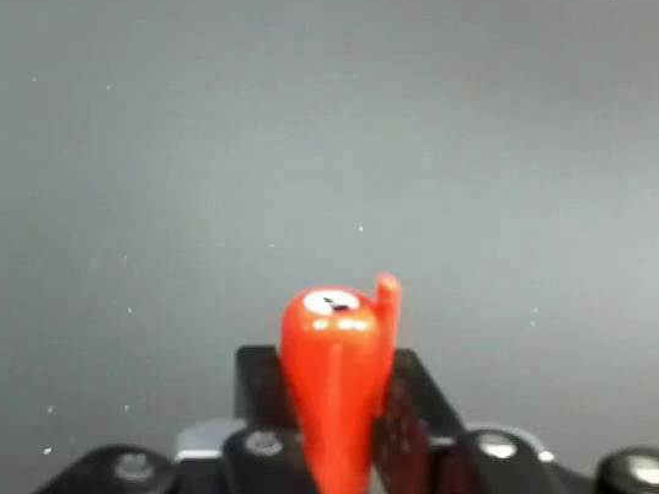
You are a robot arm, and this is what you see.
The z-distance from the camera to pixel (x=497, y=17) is 14in.
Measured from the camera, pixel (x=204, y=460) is 5in away.
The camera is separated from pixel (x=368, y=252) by 13in.
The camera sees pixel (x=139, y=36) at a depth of 12in.
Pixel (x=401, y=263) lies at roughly 13in from the camera.
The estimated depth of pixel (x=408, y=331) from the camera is 13in.
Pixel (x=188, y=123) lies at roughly 12in from the camera.
